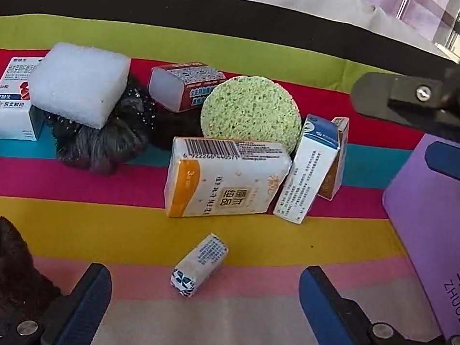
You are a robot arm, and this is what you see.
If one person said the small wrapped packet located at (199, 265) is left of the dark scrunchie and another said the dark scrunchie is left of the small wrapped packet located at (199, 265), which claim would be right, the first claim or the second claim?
the second claim
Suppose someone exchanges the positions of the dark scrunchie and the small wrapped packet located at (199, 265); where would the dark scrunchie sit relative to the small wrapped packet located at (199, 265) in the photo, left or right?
right
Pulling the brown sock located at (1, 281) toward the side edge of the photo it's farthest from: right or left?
right
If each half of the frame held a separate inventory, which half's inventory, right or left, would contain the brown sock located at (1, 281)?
left
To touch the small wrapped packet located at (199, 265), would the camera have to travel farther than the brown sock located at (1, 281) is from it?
yes
